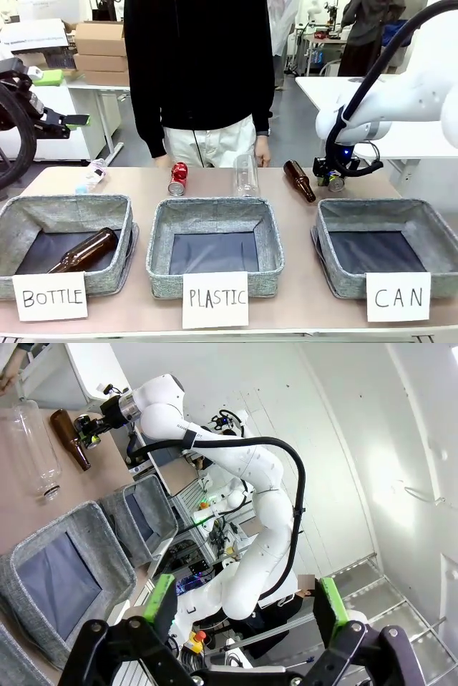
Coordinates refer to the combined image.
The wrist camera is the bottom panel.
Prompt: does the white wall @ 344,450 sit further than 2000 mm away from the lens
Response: yes

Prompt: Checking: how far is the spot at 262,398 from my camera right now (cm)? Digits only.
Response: 301

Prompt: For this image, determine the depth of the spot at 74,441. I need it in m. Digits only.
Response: 0.59

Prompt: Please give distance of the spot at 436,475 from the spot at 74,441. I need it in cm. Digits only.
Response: 248

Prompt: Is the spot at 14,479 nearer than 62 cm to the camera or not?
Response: yes

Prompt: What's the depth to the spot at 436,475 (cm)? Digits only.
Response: 171

